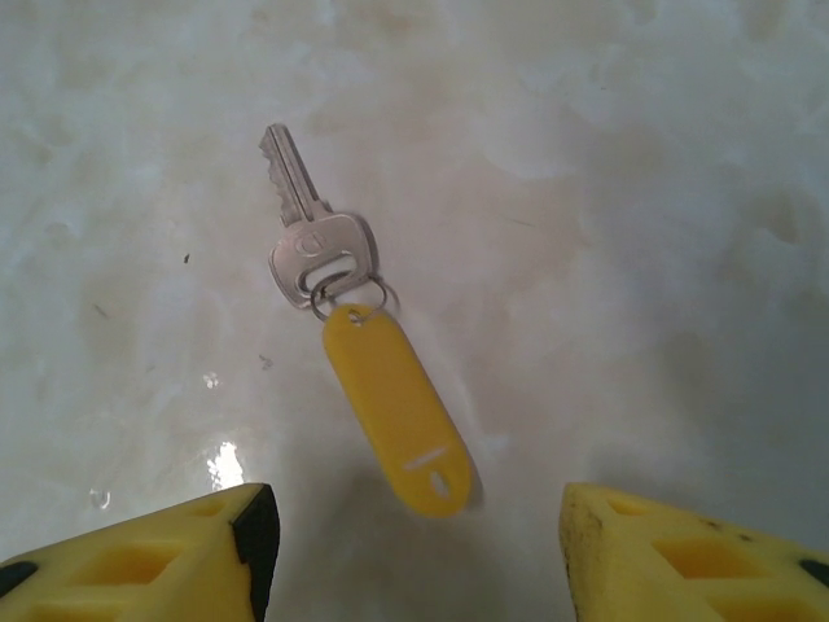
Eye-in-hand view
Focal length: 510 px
What is the camera-relative position of the small silver key, in centimetres, with the axes x right, y down, z forward?
-2.4, -2.0, 12.8
How would the fingertips need to move, in centimetres along the camera axes x right, y down, z forward, to reach the yellow tag? Give x, y, z.
-0.2, -1.1, 1.4
